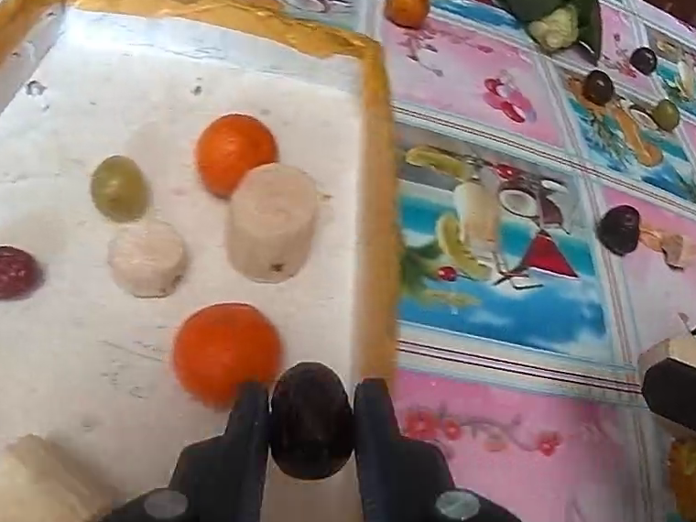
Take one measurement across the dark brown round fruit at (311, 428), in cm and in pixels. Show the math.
Actual span ≈ 2.6 cm
Endpoints: (311, 363), (311, 480)
Span in the image = 480 − 363 = 117 px
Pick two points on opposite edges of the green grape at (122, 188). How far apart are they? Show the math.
Actual span ≈ 2.3 cm
Endpoints: (93, 203), (145, 177)
Span in the image = √((145 − 93)² + (203 − 177)²) = 58 px
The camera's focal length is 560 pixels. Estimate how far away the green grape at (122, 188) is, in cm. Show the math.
Depth = focal length × actual span ÷ span in the image = 560 × 2.3 ÷ 58 = 22.2 cm
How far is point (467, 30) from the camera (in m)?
0.40
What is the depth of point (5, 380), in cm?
16.8
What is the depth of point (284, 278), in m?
0.22
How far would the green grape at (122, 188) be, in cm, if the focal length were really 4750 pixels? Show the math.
Depth = focal length × actual span ÷ span in the image = 4750 × 2.3 ÷ 58 = 188.4 cm
